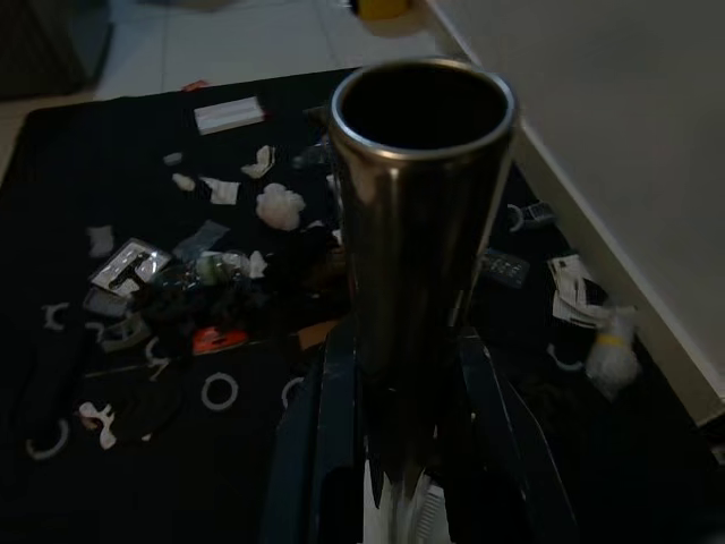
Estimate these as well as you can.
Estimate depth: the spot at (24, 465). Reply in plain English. Measured from the camera, the spot at (24, 465) is 71.6 cm away.
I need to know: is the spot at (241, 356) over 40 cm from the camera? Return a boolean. True
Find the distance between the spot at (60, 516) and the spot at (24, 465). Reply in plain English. The straight-line distance between the spot at (60, 516) and the spot at (24, 465) is 11.2 cm.
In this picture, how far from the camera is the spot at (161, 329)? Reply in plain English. The camera sees the spot at (161, 329) at a depth of 83.1 cm.
